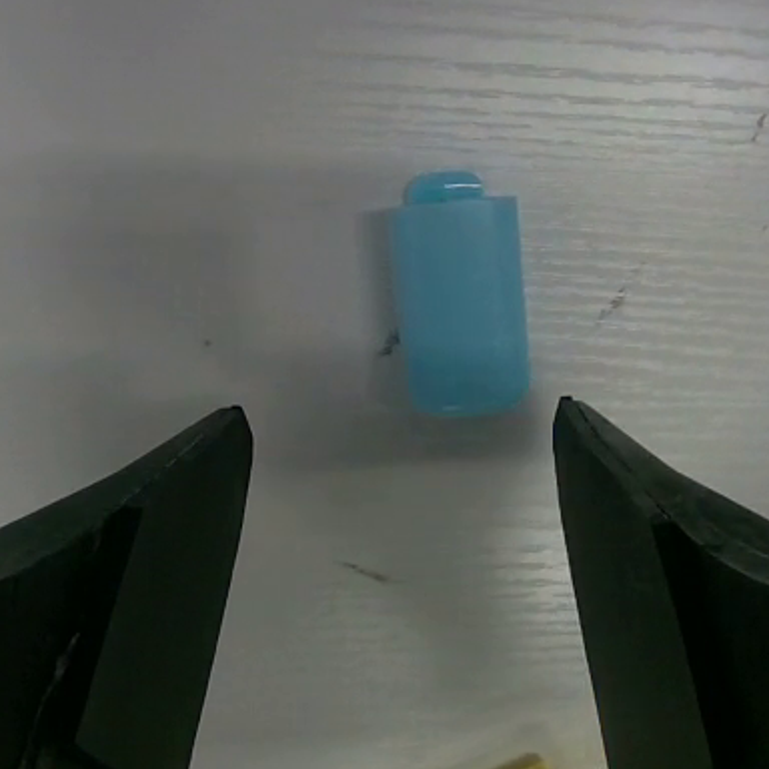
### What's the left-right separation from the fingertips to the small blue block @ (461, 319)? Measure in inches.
The left-right offset of the small blue block @ (461, 319) with respect to the end effector is 0.4 inches to the right.

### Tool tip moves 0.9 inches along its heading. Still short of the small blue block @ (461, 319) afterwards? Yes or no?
No.

